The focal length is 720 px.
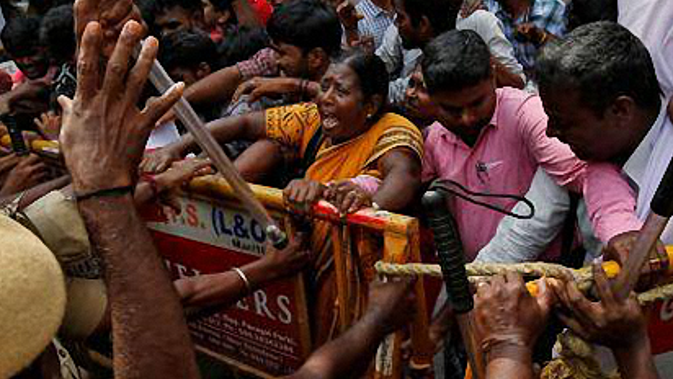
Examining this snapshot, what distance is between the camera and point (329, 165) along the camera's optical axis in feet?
9.94

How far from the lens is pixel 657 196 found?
1677 mm

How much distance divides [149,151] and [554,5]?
116 inches

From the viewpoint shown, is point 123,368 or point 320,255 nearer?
point 123,368

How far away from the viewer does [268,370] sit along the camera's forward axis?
2999mm

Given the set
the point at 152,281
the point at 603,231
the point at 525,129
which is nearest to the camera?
the point at 152,281

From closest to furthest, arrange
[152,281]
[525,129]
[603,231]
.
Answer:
1. [152,281]
2. [603,231]
3. [525,129]

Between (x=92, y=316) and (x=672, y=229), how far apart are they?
5.65 ft

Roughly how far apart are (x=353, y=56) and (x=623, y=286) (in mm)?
1571

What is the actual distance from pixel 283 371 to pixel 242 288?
0.59 meters

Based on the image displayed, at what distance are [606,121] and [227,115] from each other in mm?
2278

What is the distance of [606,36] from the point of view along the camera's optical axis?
2278mm

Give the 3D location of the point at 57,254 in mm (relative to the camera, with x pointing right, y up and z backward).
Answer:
(-767, -177, -1930)

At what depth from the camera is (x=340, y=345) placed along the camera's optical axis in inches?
80.1

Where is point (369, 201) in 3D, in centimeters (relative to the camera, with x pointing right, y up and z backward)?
(11, -4, -243)

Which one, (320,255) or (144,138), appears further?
(320,255)

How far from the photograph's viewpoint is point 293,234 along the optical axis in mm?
2594

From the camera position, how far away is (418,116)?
368 cm

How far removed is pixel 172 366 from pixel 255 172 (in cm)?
177

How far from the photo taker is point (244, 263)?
9.19ft

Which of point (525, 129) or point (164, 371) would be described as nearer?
point (164, 371)

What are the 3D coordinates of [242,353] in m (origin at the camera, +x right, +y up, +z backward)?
(-0.41, -0.71, -3.08)

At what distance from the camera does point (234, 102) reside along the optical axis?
13.2ft
